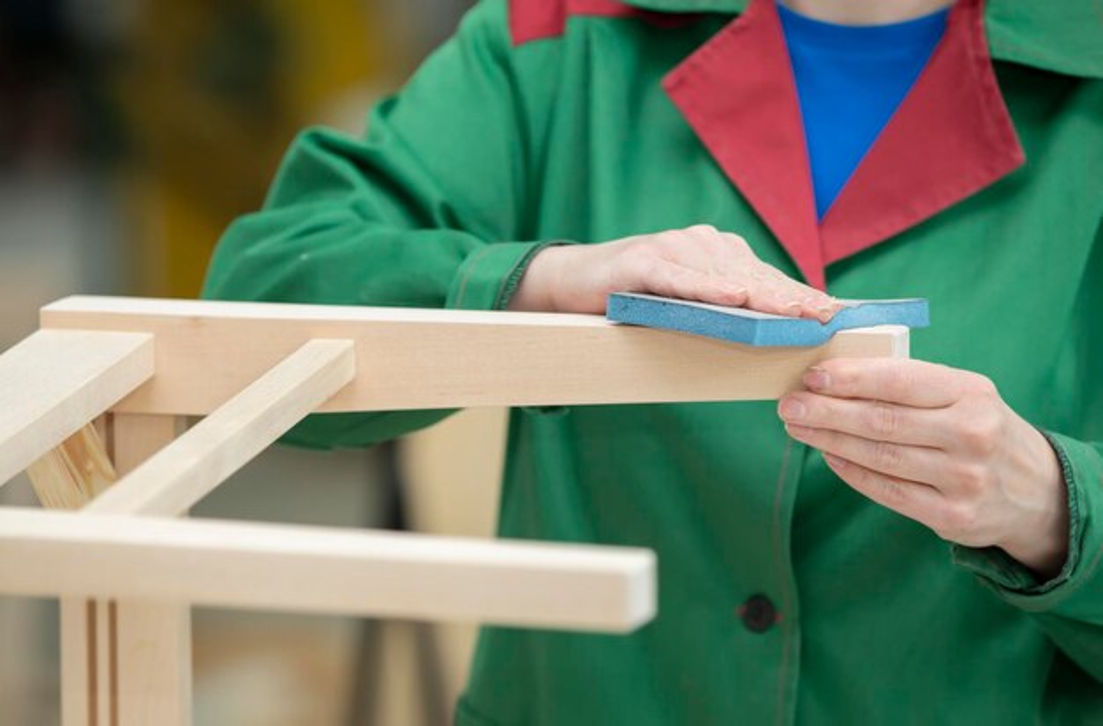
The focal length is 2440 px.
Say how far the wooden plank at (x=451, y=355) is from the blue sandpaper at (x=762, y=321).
Looks like 16.1 cm.

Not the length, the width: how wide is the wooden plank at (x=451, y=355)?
About 4.4 cm.

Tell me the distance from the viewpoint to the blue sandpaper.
The camera is 109.7 cm from the blue sandpaper.

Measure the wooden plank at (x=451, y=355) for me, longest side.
About 41.3 cm.

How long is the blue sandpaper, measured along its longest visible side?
14.9 cm, roughly.

